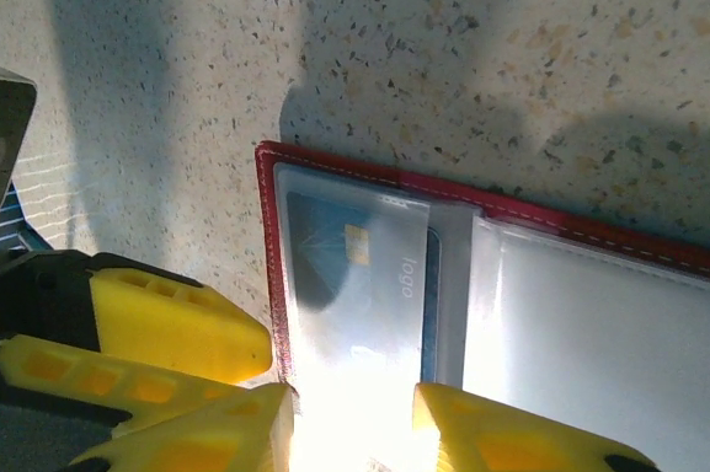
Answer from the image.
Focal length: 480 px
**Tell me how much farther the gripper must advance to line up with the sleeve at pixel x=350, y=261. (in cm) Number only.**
4.8

